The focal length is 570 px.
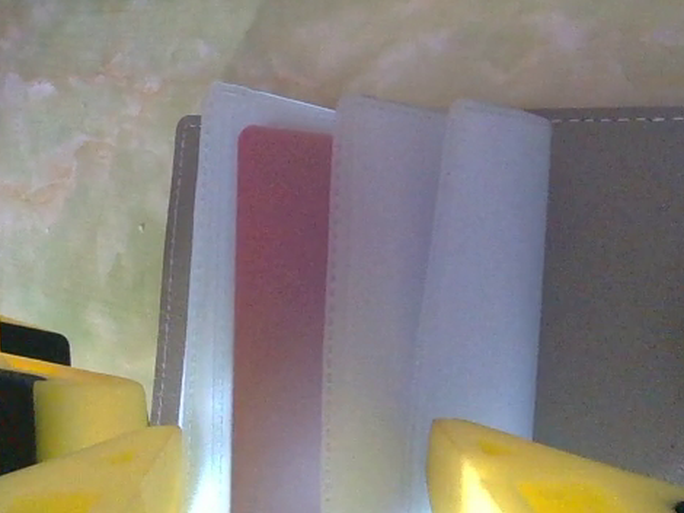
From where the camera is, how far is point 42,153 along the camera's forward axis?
211 millimetres

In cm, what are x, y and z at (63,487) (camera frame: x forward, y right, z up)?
(7.0, -3.5, -2.9)

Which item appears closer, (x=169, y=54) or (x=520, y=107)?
(x=520, y=107)

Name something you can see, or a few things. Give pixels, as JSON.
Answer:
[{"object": "red card", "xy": [281, 316]}]

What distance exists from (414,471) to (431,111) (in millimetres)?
75

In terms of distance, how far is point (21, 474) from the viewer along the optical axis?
0.236 feet

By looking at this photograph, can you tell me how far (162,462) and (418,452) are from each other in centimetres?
4.6

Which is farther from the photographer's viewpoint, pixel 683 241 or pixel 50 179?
pixel 50 179

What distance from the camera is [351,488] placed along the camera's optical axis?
0.100 m

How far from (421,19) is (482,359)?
8.3 cm

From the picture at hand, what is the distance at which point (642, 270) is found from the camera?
4.67 inches

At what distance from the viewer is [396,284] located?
0.104m

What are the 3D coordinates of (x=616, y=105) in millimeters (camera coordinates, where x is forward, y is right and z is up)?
(120, 57, 31)

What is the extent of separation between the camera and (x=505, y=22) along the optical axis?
130 millimetres

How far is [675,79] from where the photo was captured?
0.378ft

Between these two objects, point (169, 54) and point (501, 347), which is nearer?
point (501, 347)

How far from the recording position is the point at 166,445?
8.3cm
